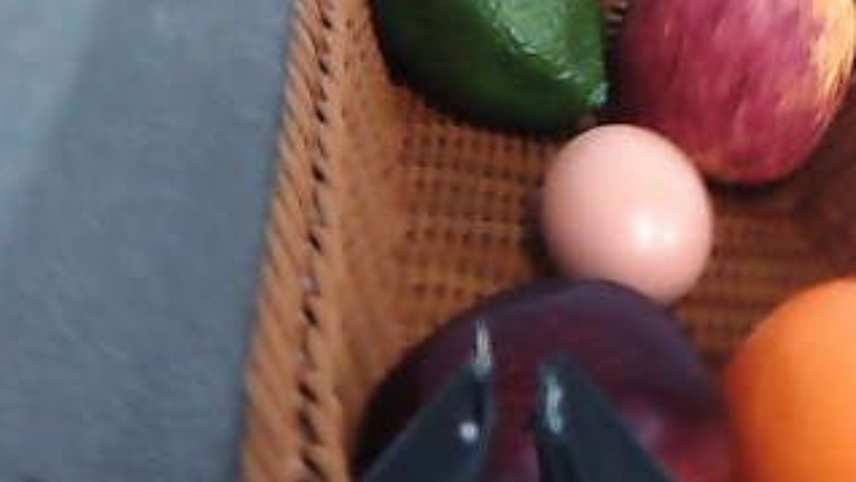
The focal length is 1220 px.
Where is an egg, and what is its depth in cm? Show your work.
Pixel: (631, 214)
Opposite edges: (544, 185), (715, 234)
Size in pixels = √((715 - 544)² + (234 - 185)²) = 178 px
True size ≈ 4.5 cm
Distance from the camera = focal length · true size / size in pixels = 1220 · 4.5 / 178 = 30.8 cm
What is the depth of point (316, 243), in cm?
23.0
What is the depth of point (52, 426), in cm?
25.8
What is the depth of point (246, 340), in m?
0.293
